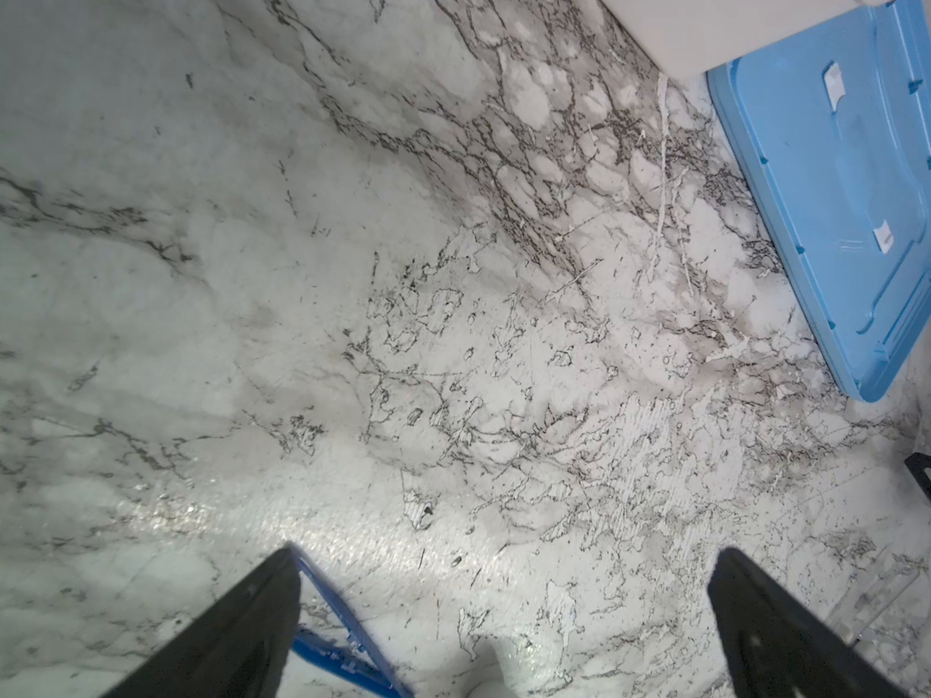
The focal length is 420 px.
<question>From the tips of the fingers, how far forward along the approach axis is the blue lid at pixel column 847, row 160? [metres]</question>
<answer>0.304m</answer>
<question>Is the blue lid at pixel column 847, row 160 leftwards compared to the claw?</question>
<answer>No</answer>
